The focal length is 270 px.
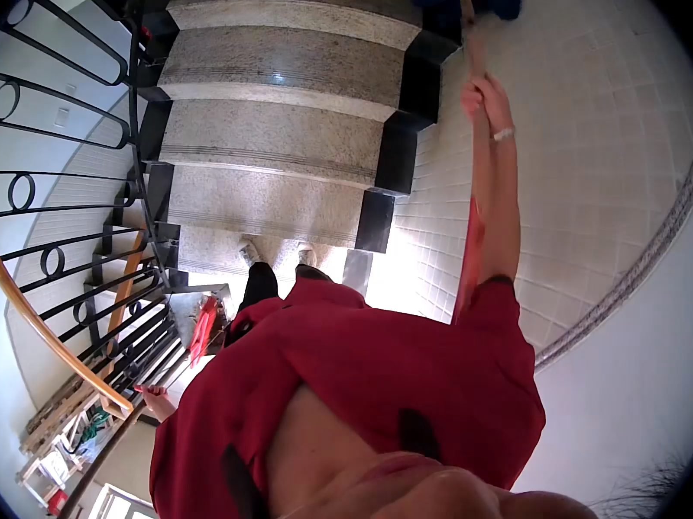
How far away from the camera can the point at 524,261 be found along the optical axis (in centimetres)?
41.4

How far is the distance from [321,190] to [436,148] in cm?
52.2

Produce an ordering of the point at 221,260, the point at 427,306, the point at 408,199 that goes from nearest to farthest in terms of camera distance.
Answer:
the point at 427,306 → the point at 408,199 → the point at 221,260

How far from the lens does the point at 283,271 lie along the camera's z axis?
131.6cm

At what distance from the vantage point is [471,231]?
0.315 metres

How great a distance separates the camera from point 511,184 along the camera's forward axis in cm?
31.4

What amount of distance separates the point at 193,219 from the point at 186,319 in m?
0.466

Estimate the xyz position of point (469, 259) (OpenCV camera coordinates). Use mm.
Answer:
(159, 1, 317)

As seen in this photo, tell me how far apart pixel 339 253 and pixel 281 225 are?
0.382m

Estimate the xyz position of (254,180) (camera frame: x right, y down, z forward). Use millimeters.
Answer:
(-398, -348, 1073)

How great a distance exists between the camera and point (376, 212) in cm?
117.1

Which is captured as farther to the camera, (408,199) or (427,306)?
(408,199)

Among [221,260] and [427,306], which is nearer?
[427,306]

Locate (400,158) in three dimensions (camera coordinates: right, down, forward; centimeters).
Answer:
(20.4, -37.8, 92.9)

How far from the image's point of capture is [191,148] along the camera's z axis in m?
0.841

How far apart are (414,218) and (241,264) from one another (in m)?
0.859

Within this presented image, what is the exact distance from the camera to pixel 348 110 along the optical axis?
0.896 meters

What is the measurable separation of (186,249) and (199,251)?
0.079 m

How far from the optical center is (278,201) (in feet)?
3.648

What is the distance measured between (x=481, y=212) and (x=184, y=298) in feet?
3.762

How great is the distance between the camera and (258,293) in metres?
0.905

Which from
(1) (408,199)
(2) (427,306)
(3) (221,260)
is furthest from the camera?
(3) (221,260)

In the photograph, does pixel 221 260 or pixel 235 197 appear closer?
pixel 235 197
